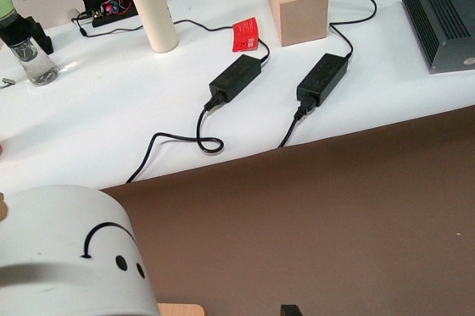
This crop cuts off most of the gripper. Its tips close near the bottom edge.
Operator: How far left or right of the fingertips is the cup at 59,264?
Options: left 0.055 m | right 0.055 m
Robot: left 0.055 m
